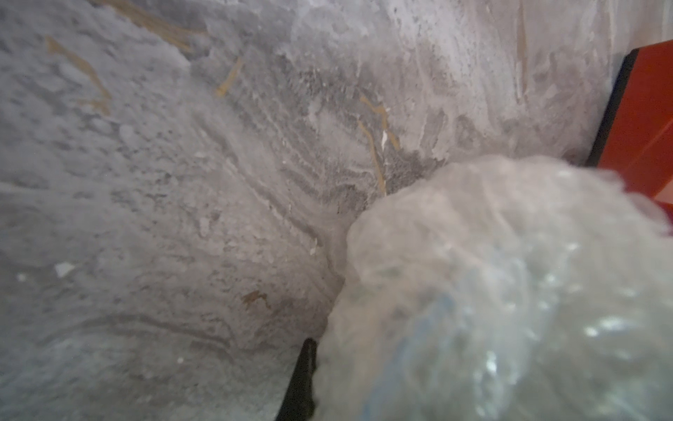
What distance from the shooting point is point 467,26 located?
4.51 inches

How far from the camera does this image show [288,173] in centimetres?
8.5

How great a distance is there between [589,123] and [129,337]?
0.333m

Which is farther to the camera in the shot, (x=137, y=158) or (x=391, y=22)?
(x=391, y=22)

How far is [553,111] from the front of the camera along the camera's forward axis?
17.0 cm

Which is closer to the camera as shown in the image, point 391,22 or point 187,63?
point 187,63

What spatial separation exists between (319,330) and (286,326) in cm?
1.6

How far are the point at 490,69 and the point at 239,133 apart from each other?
0.138 meters

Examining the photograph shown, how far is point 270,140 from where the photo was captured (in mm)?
80

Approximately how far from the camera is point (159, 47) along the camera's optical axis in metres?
0.063

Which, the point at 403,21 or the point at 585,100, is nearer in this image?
the point at 403,21

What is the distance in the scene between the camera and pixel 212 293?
80 millimetres

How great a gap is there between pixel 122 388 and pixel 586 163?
34.6 centimetres

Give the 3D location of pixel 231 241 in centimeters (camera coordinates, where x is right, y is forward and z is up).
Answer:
(-3.4, 8.0, -0.8)

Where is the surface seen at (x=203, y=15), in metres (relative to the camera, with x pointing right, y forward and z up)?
(-0.035, 0.066, 0.052)

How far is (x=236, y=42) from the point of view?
7.1cm

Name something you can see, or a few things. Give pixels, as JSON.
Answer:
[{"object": "bubble wrap", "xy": [510, 284]}, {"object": "bowl", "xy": [433, 328]}]

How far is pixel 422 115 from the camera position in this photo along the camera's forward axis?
0.111m
